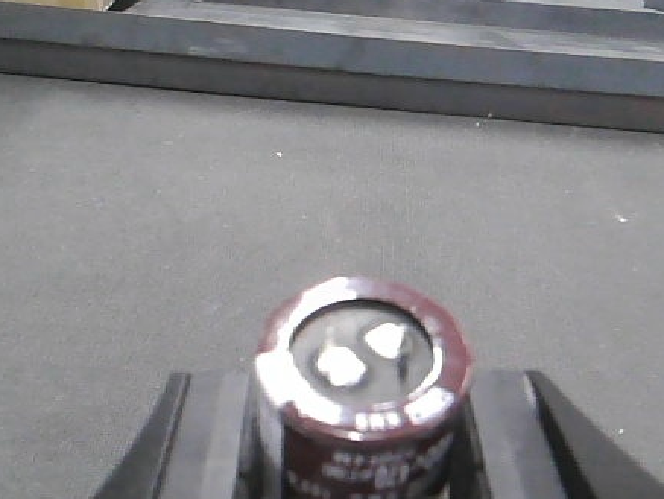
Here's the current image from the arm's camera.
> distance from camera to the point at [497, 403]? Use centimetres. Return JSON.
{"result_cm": 10.3}
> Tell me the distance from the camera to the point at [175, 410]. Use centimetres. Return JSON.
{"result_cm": 10.3}
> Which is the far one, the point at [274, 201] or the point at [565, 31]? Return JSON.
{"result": "point at [565, 31]"}
